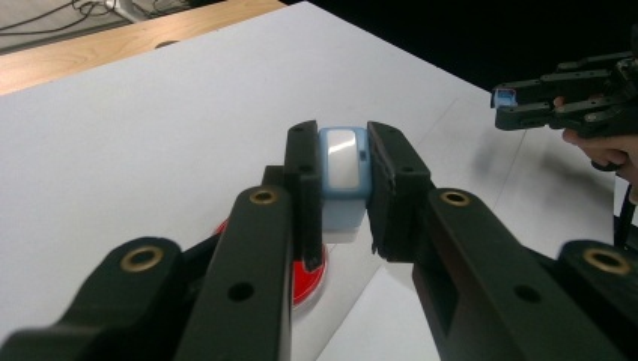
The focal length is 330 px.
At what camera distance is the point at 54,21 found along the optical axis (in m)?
1.458

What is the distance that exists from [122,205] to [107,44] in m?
0.259

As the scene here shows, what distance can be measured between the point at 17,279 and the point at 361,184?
0.697 ft

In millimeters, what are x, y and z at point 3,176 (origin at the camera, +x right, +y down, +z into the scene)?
(-219, -3, 225)

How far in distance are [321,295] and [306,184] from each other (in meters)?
0.151

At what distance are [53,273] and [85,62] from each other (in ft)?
0.859

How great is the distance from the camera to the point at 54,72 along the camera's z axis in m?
0.330

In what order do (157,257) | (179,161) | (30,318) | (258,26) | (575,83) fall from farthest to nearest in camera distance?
(258,26), (575,83), (179,161), (30,318), (157,257)

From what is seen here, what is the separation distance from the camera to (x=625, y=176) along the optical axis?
313mm

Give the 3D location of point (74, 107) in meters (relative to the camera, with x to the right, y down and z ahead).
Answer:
(-0.212, -0.063, 0.280)

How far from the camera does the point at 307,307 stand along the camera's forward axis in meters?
0.208

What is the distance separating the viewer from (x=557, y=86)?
0.979ft

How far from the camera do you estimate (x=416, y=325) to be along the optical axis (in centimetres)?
21.5

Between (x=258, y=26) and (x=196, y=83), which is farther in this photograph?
(x=258, y=26)

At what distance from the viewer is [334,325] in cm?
20.4

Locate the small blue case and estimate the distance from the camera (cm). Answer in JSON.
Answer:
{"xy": [342, 169], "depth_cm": 10.1}

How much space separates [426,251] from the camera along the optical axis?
0.264 ft

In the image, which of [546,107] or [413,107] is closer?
[546,107]
